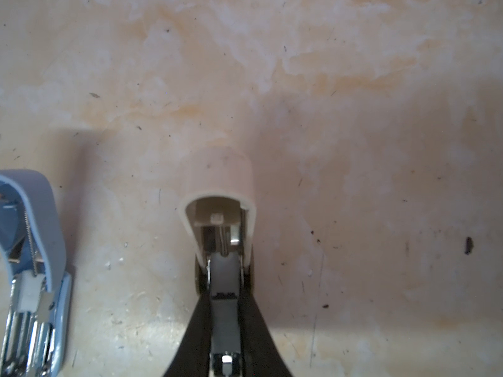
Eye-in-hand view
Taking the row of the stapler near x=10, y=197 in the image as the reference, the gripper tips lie below it.
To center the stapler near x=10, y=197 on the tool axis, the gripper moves 9.6 cm left and 3.9 cm up.
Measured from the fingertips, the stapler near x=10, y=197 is 10.7 cm away.
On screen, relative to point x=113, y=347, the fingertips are higher.
